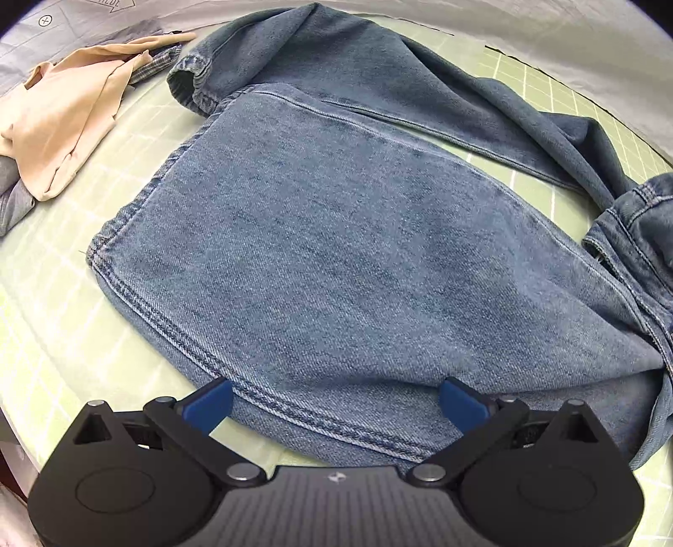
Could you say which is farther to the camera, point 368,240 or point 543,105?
point 543,105

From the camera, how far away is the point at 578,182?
169 mm

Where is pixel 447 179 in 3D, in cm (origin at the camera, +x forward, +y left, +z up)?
(15.8, -6.2, 7.2)

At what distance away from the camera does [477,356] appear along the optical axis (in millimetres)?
122

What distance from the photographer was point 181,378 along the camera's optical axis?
5.57 inches

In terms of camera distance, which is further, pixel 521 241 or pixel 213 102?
pixel 213 102

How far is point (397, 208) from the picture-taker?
16.0 centimetres

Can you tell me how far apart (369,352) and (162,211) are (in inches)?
5.64

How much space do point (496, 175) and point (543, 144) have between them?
0.048 metres

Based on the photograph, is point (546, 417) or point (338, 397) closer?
point (546, 417)

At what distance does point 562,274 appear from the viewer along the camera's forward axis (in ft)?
0.465

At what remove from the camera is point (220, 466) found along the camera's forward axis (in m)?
0.061

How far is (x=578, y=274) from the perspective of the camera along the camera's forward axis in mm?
140

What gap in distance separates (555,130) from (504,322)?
0.529 ft

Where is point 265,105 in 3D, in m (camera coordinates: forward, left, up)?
(0.184, 0.049, 0.142)

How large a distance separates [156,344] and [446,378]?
13.8cm

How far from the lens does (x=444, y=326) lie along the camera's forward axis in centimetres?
13.2

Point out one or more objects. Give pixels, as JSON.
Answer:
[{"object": "green gridded bench", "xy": [50, 337]}]
